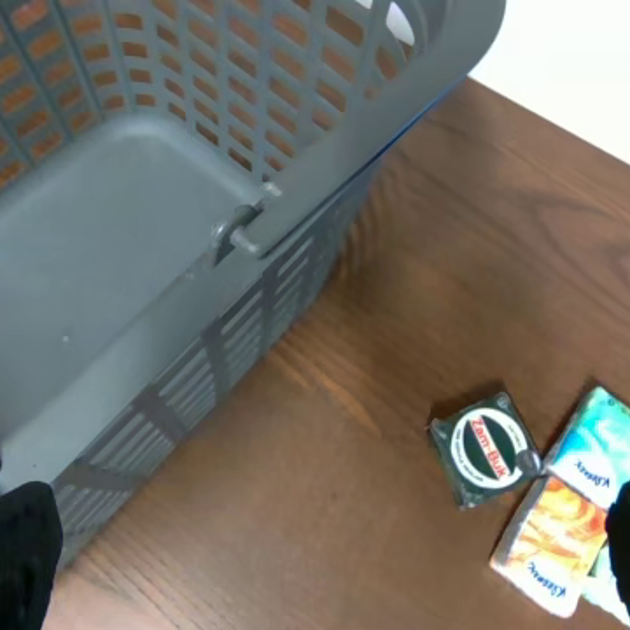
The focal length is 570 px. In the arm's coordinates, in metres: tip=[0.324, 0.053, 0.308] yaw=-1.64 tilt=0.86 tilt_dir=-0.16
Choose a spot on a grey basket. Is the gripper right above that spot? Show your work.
Grey basket: pixel (70, 168)
Where the gripper would land: (274, 547)
Offset right in the image ≈ -0.174 m
Offset up in the image ≈ 0.276 m
Image right, in the arm's axes = (cos(yaw), sin(yaw)) = (cos(-1.64), sin(-1.64)) = (-0.069, -0.998)
Image up, in the arm's axes = (-sin(yaw), cos(yaw)) = (0.998, -0.069)
Move = offset right · image right + offset up · image up = -0.174 · (-0.069, -0.998) + 0.276 · (0.998, -0.069) = (0.287, 0.155) m
New position = tip + move = (0.324, 0.053) + (0.287, 0.155) = (0.611, 0.208) m
Distance to move = √(0.287² + 0.155²) = 0.326 m
Lined up (within 0.02 m)? 0.326 ≥ 0.02, so no
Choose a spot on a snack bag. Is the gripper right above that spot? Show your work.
Snack bag: pixel (553, 539)
Where the gripper would land: (274, 547)
Offset right in the image ≈ 0.184 m
Offset up in the image ≈ 0.006 m
Image right, in the arm's axes = (cos(yaw), sin(yaw)) = (cos(-1.64), sin(-1.64)) = (-0.069, -0.998)
Image up, in the arm's axes = (-sin(yaw), cos(yaw)) = (0.998, -0.069)
Move = offset right · image right + offset up · image up = 0.184 · (-0.069, -0.998) + 0.006 · (0.998, -0.069) = (-0.007, -0.184) m
New position = tip + move = (0.324, 0.053) + (-0.007, -0.184) = (0.317, -0.131) m
Distance to move = √((-0.007)² + (-0.184)²) = 0.184 m
Lined up (within 0.02 m)? 0.184 ≥ 0.02, so no
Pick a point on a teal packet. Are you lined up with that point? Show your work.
Teal packet: pixel (595, 457)
Where the gripper would land: (274, 547)
Offset right in the image ≈ 0.221 m
Offset up in the image ≈ 0.059 m
Image right, in the arm's axes = (cos(yaw), sin(yaw)) = (cos(-1.64), sin(-1.64)) = (-0.069, -0.998)
Image up, in the arm's axes = (-sin(yaw), cos(yaw)) = (0.998, -0.069)
Move = offset right · image right + offset up · image up = 0.221 · (-0.069, -0.998) + 0.059 · (0.998, -0.069) = (0.044, -0.225) m
New position = tip + move = (0.324, 0.053) + (0.044, -0.225) = (0.368, -0.172) m
Distance to move = √(0.044² + (-0.225)²) = 0.229 m
Lined up (within 0.02 m)? 0.229 ≥ 0.02, so no
